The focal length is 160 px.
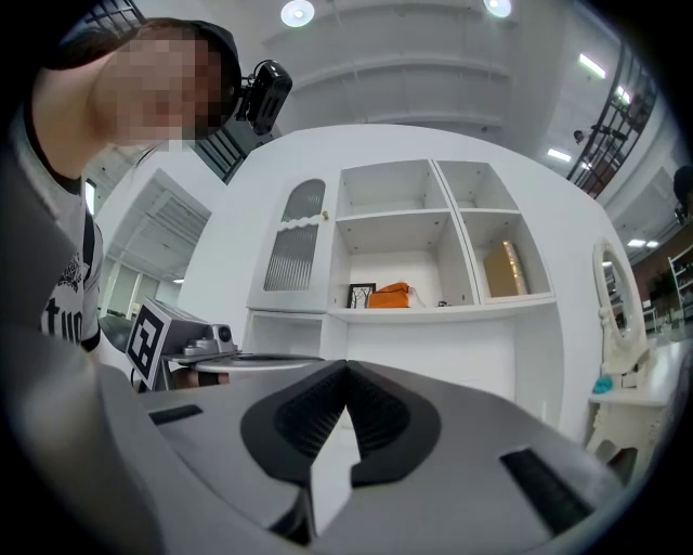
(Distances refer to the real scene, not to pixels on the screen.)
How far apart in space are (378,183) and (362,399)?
81.5cm

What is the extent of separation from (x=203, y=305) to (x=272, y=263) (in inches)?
35.16

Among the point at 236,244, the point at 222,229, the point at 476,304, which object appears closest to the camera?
the point at 476,304

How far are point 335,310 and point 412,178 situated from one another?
67.0 centimetres

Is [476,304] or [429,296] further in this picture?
[429,296]

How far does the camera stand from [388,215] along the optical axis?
501mm

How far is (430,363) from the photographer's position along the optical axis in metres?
0.501

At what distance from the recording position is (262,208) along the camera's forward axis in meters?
1.125

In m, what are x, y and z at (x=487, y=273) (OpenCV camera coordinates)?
(0.572, -0.009, 0.542)

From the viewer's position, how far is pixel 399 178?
66.4 cm

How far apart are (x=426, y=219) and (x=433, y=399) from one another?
0.554 meters

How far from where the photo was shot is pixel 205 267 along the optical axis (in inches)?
42.58

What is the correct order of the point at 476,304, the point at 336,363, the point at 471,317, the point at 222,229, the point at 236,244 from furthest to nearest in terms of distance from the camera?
the point at 222,229 → the point at 236,244 → the point at 471,317 → the point at 476,304 → the point at 336,363

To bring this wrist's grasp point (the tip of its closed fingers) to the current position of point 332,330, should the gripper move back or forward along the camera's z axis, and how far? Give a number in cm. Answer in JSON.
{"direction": "forward", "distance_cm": 35.3}

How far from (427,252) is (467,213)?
24.8 cm

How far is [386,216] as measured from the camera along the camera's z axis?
50.5cm

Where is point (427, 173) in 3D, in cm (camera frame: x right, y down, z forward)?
(35.3, -45.0, 60.8)

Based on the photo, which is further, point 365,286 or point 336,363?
point 365,286

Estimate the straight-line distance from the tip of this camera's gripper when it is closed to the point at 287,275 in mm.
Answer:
432

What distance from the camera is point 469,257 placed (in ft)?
1.265

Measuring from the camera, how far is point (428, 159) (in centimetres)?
55.9

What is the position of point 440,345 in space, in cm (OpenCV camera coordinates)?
(33.5, 25.0, 51.5)

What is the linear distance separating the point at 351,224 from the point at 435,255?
0.381 meters

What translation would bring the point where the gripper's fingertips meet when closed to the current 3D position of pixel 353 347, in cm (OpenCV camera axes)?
(3.1, 22.0, 48.6)

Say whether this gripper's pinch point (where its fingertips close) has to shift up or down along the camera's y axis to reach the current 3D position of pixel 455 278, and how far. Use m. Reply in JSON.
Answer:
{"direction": "up", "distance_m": 0.046}

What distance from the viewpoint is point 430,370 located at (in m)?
0.492

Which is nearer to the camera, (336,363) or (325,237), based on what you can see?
(336,363)
